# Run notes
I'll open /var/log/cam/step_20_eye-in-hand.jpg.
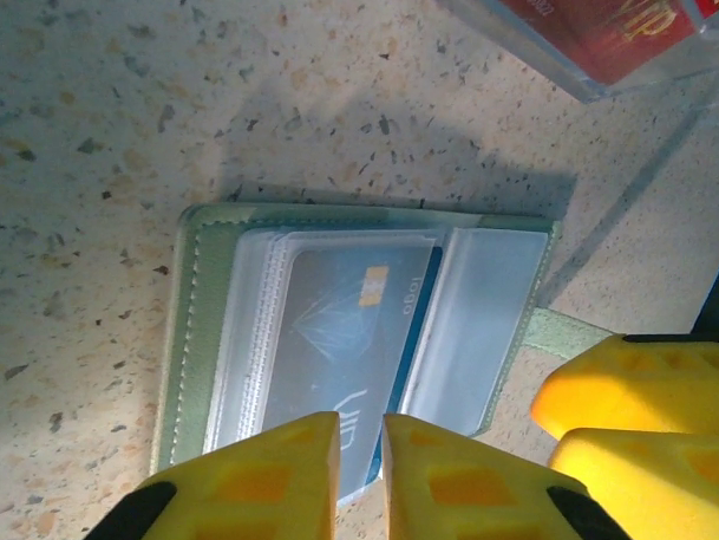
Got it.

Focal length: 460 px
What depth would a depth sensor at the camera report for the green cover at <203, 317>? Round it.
About 0.09 m
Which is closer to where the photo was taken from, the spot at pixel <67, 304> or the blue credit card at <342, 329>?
The spot at pixel <67, 304>
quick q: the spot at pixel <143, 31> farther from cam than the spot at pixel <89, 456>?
No
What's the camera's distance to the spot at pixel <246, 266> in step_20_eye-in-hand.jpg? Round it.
About 0.09 m
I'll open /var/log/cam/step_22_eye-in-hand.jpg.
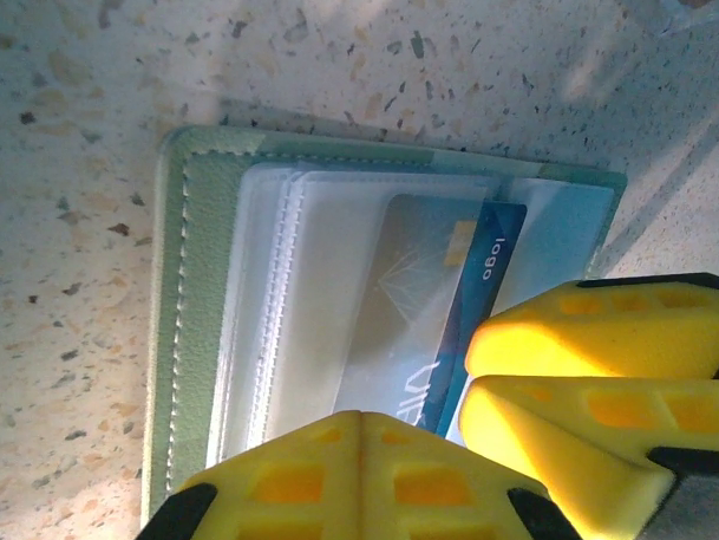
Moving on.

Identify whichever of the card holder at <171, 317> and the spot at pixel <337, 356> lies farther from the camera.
The spot at pixel <337, 356>
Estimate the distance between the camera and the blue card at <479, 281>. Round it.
About 0.12 m
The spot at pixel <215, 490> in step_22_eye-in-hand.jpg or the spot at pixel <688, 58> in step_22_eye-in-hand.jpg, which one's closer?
The spot at pixel <215, 490> in step_22_eye-in-hand.jpg
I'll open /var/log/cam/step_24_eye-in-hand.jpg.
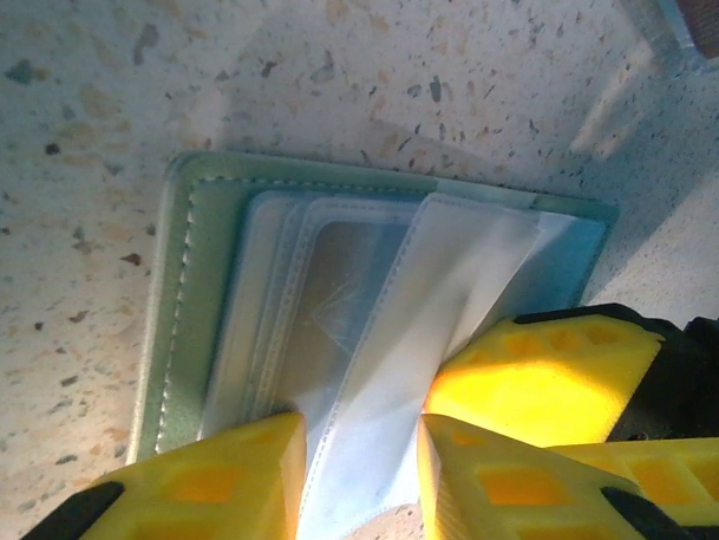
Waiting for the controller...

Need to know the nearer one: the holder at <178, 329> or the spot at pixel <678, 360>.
The holder at <178, 329>
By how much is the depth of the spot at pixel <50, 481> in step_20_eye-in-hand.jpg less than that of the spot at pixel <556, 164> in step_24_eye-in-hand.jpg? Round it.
0.04 m
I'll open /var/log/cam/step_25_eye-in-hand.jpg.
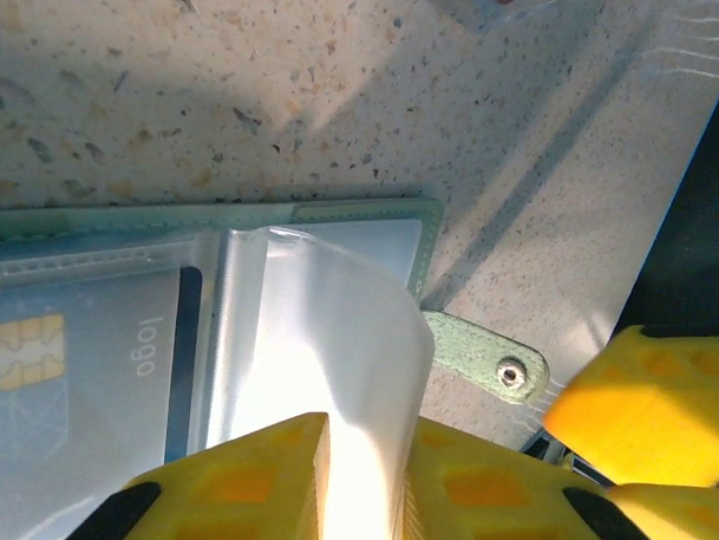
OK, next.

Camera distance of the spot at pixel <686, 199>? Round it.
About 0.54 m
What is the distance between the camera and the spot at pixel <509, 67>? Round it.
About 0.15 m
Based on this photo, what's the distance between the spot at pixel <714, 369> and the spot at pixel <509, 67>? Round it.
About 0.10 m
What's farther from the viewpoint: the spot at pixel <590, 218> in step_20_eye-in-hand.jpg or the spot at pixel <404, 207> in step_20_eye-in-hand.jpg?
The spot at pixel <590, 218> in step_20_eye-in-hand.jpg
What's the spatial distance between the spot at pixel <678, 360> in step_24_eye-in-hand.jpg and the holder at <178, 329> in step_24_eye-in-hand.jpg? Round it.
About 0.13 m
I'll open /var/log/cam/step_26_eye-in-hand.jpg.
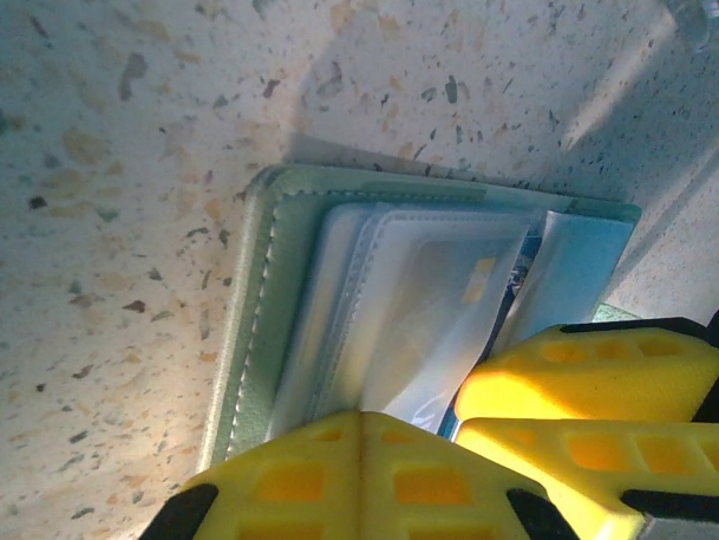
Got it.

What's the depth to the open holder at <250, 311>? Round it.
About 0.07 m
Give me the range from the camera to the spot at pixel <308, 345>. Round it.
About 0.08 m
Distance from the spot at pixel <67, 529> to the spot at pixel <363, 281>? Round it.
About 0.06 m
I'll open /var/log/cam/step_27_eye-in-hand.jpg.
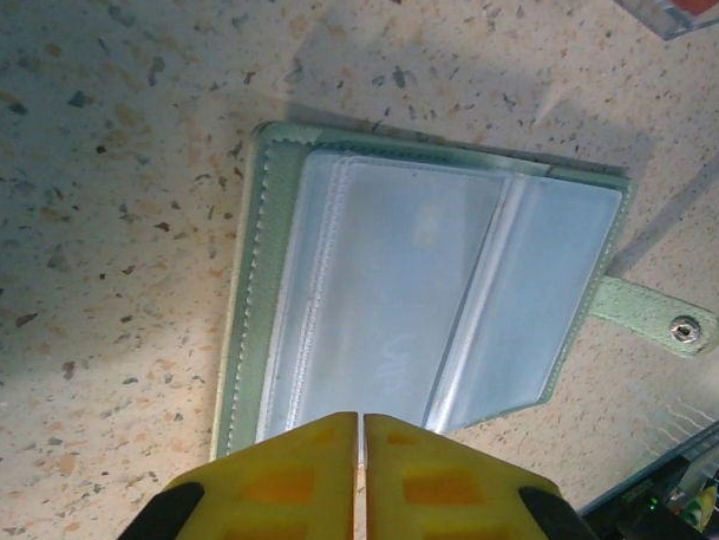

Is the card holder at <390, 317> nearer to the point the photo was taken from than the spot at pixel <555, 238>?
Yes
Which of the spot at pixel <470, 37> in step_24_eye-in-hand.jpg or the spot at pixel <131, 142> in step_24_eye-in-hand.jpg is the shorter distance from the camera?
The spot at pixel <131, 142> in step_24_eye-in-hand.jpg
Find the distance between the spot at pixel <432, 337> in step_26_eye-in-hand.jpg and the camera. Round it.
About 0.10 m
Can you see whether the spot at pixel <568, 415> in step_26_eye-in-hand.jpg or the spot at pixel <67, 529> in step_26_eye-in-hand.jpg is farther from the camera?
The spot at pixel <568, 415> in step_26_eye-in-hand.jpg
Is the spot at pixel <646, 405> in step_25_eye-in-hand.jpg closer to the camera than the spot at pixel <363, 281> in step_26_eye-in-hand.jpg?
No
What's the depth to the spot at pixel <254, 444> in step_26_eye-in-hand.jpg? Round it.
About 0.09 m
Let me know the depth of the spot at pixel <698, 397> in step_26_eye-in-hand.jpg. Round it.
About 0.11 m
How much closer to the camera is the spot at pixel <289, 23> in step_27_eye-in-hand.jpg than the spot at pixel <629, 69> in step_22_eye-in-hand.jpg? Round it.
0.05 m
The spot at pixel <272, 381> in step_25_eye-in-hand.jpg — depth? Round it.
About 0.11 m
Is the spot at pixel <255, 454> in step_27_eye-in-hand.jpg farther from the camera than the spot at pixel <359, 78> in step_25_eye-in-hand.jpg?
No
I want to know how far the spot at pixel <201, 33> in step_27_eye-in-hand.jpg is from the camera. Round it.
About 0.08 m
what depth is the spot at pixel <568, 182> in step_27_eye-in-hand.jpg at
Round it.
About 0.15 m
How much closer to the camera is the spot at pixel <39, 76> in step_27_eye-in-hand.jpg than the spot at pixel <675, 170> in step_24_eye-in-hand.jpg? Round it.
0.13 m
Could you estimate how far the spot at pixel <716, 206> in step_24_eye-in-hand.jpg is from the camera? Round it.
About 0.28 m
